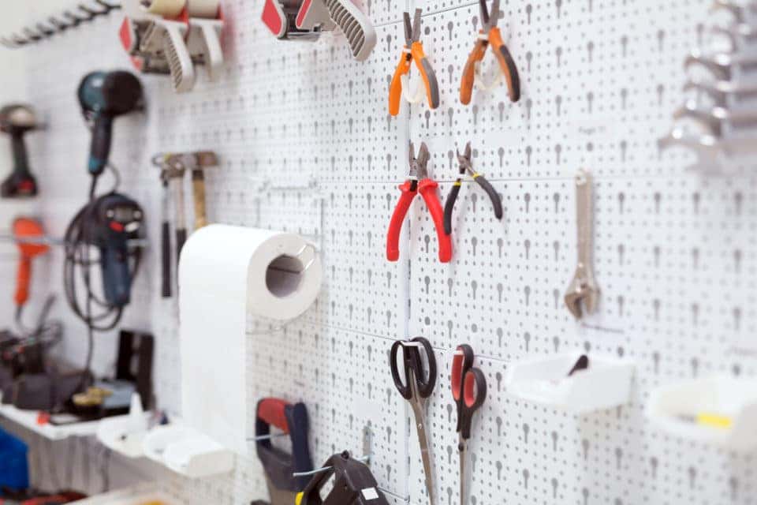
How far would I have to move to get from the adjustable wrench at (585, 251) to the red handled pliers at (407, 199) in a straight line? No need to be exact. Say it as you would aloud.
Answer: thirty-two centimetres
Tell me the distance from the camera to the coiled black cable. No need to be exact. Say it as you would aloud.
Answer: two hundred eighty-eight centimetres
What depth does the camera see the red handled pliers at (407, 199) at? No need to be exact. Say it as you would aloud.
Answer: one hundred eighty-six centimetres
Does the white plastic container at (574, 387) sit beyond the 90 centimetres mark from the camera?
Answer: yes
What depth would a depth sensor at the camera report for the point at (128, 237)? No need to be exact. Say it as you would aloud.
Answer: two hundred fifty-seven centimetres
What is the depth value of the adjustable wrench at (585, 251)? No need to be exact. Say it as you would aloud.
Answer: one hundred sixty-five centimetres
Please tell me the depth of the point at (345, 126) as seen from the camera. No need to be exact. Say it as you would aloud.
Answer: two hundred three centimetres
